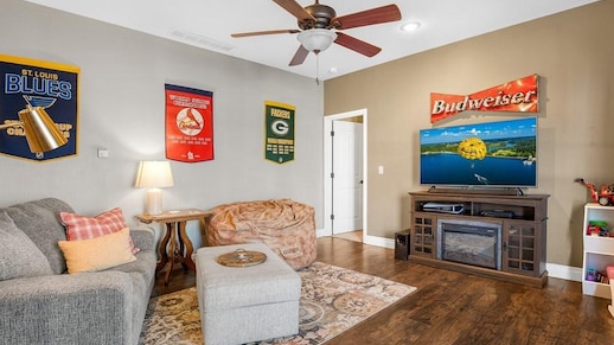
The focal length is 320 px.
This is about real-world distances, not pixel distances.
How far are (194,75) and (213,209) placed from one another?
1.67 m

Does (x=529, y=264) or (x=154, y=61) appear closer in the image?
(x=529, y=264)

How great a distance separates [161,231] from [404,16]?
350cm

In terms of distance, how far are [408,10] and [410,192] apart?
2082 mm

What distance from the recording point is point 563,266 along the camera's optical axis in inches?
125

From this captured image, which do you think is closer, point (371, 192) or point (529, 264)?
point (529, 264)

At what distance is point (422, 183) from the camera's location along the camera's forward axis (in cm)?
404

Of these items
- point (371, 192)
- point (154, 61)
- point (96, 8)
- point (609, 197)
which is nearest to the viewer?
point (609, 197)

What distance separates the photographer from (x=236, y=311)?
1.99 m

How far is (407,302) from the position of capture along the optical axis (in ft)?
8.74

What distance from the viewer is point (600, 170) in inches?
117

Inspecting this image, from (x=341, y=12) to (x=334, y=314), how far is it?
9.02ft

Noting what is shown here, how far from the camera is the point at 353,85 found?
5.08 metres

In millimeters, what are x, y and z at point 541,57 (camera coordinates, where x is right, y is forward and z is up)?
(2436, 3322, 1192)

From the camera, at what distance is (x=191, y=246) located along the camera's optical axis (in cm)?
356

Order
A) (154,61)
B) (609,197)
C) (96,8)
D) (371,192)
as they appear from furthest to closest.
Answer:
(371,192), (154,61), (96,8), (609,197)

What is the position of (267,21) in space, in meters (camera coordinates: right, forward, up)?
(-0.40, 3.38, 1.55)

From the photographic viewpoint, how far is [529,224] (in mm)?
3065

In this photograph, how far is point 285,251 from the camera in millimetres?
3540

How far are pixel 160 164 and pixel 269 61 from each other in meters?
2.10

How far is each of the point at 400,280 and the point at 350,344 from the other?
1.36m

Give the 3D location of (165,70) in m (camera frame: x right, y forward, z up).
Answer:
(-1.63, 3.80, 1.17)

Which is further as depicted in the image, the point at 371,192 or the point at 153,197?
the point at 371,192
